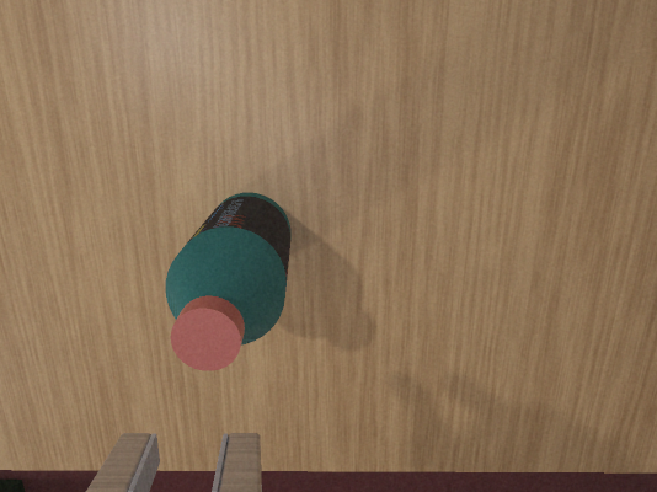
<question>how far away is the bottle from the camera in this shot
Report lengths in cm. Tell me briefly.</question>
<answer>Measured from the camera, the bottle is 21.8 cm away.</answer>
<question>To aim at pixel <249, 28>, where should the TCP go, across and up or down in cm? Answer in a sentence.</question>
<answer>Aiming the tool tip at pixel <249, 28> without moving forward requires 0.1 cm to the right and 13.9 cm up.</answer>
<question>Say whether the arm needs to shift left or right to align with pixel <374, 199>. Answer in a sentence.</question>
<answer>With respect to the fingers, pixel <374, 199> is located on the right.</answer>
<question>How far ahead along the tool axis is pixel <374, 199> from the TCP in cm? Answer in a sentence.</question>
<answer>The fingertips would draw level with pixel <374, 199> after a forward move of 23.6 cm.</answer>
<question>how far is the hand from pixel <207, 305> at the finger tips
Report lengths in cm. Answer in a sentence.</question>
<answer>Measured at the fingertips, my distance to pixel <207, 305> is 7.2 cm.</answer>
